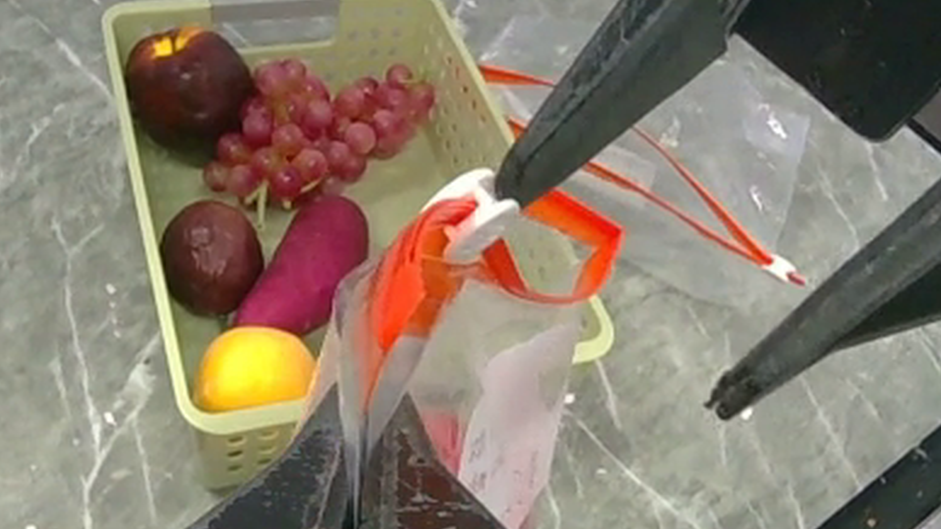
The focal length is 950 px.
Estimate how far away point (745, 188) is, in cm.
65.5
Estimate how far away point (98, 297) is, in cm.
52.7
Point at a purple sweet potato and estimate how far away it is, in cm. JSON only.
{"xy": [323, 248], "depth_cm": 51.5}
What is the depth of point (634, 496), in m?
0.505
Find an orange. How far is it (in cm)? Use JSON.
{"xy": [253, 365], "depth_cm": 44.8}
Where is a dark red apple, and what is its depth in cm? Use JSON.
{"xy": [187, 78], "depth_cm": 53.2}
